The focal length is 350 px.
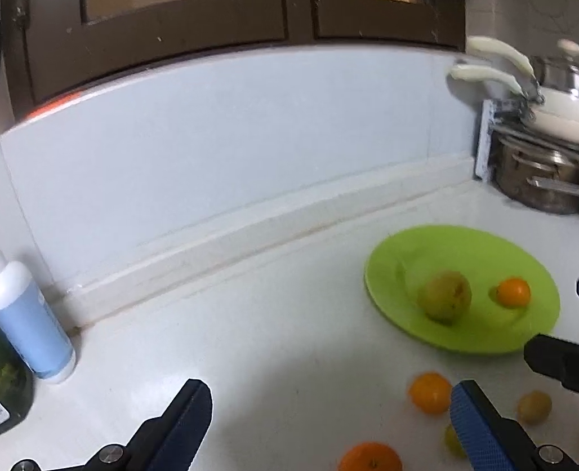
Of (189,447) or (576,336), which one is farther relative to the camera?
(576,336)

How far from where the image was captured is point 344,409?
0.241 meters

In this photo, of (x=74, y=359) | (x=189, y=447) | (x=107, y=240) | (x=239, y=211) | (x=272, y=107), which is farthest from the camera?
(x=239, y=211)

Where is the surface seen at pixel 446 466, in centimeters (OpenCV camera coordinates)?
(10.7, 15.8, 18.2)

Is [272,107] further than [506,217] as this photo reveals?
No

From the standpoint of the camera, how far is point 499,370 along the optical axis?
0.244 m

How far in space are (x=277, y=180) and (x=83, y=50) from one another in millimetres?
305

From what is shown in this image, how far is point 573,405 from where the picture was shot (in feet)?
0.630

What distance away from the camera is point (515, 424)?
68mm

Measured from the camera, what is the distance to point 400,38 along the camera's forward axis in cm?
50.3

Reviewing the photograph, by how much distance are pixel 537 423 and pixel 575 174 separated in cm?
45.4

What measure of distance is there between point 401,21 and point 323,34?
0.533 feet

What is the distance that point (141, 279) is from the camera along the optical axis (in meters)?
0.383

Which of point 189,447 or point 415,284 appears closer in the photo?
point 189,447

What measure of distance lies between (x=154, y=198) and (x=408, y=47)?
17.83 inches

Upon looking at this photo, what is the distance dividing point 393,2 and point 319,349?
54.5cm

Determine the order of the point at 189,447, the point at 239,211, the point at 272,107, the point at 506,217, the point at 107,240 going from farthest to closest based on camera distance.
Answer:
the point at 506,217 → the point at 239,211 → the point at 272,107 → the point at 107,240 → the point at 189,447

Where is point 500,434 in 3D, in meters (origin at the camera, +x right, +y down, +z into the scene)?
(0.054, 0.050, 0.066)

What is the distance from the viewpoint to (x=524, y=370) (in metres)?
0.237

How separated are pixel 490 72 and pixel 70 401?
71.6 cm

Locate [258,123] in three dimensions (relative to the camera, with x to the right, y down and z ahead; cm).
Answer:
(-3.9, -13.4, 39.8)

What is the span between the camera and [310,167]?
45.8 centimetres

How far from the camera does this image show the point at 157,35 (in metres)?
0.352
